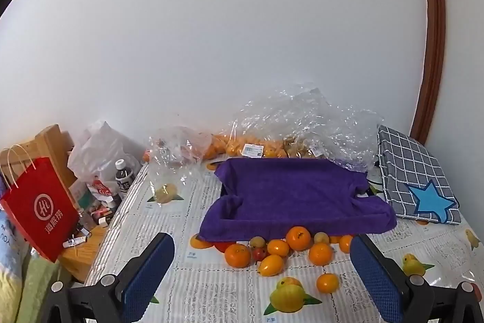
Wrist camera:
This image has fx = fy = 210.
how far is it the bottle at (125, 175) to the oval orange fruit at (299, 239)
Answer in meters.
0.492m

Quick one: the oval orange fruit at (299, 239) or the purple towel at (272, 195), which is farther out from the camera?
the purple towel

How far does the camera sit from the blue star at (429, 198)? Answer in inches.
16.5in

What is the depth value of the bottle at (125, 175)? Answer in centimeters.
50.9cm

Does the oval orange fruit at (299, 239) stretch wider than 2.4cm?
yes

